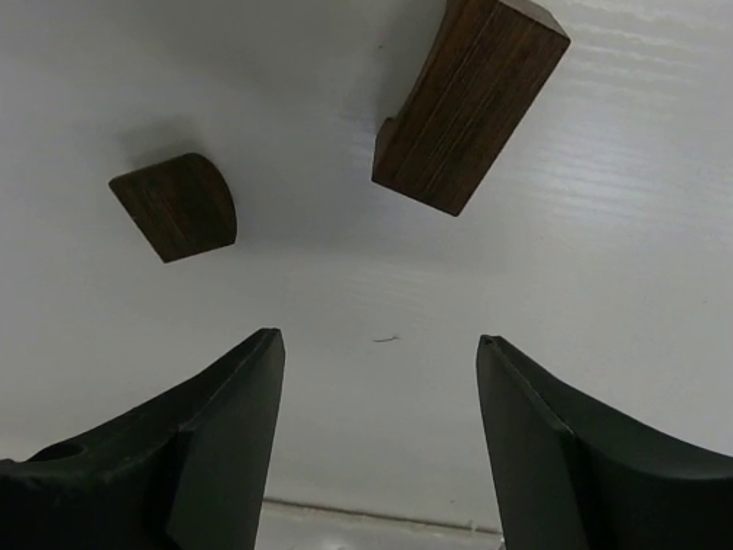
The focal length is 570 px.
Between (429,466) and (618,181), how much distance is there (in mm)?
183

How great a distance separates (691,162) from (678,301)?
0.064 metres

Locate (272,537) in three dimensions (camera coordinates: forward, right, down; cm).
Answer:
(35.5, -5.7, 16.0)

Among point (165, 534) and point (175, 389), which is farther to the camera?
point (175, 389)

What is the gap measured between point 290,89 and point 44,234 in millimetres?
119

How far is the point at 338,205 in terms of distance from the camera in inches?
8.21

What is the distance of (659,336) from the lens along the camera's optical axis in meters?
0.237

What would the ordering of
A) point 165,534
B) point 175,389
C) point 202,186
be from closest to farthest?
1. point 165,534
2. point 175,389
3. point 202,186

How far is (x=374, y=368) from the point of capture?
10.27 inches

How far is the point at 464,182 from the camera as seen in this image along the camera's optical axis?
0.544ft

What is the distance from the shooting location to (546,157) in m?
0.191

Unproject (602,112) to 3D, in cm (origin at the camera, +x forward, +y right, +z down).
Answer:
(17.9, 7.6, -5.2)

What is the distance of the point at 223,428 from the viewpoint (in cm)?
9.3

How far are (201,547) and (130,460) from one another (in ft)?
0.081

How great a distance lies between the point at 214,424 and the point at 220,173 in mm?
131

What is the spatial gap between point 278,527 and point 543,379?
0.292m

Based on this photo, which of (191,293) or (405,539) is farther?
(405,539)

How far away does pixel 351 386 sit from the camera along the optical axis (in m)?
0.270

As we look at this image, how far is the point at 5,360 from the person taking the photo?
27.4 centimetres

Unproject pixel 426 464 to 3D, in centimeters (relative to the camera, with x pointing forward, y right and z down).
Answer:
(30.5, 3.2, 10.1)

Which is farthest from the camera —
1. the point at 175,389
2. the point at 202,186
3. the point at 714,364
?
the point at 714,364

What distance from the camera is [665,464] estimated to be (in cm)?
6.2

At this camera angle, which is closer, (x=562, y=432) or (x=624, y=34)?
(x=562, y=432)
